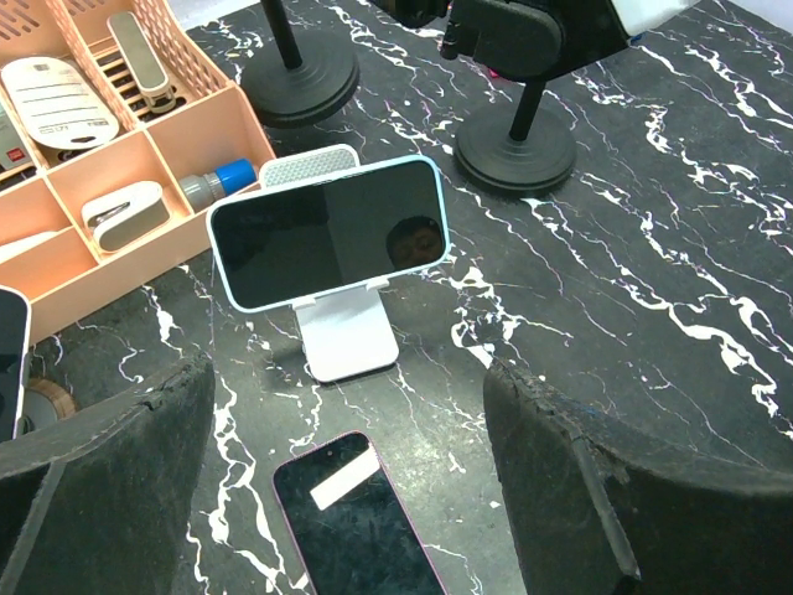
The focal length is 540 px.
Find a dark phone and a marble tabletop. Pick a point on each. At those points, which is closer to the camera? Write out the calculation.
Dark phone: at (354, 522), depth: about 33.9 cm
Marble tabletop: at (683, 285), depth: about 42.3 cm
Compare the depths: 33.9 < 42.3
Closer: dark phone
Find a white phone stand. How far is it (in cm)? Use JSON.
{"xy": [348, 346], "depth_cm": 39.8}
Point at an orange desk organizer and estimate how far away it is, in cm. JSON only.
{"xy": [150, 242], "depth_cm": 41.7}
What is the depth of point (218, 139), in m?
0.455
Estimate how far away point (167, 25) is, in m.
0.488
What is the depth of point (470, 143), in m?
0.493
